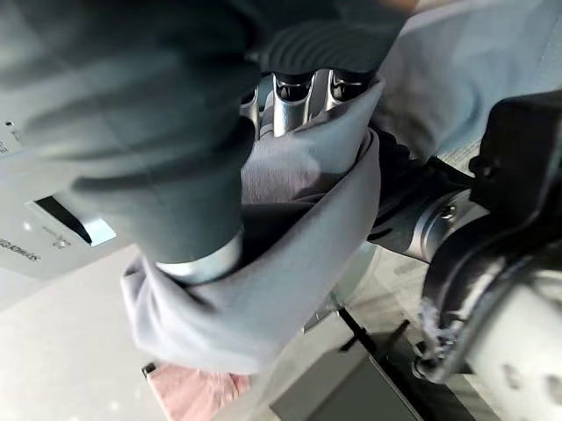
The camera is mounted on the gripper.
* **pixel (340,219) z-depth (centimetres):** 10
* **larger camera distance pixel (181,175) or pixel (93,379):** pixel (93,379)
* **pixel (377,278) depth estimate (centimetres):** 107
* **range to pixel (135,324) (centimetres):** 9
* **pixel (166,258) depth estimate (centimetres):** 8
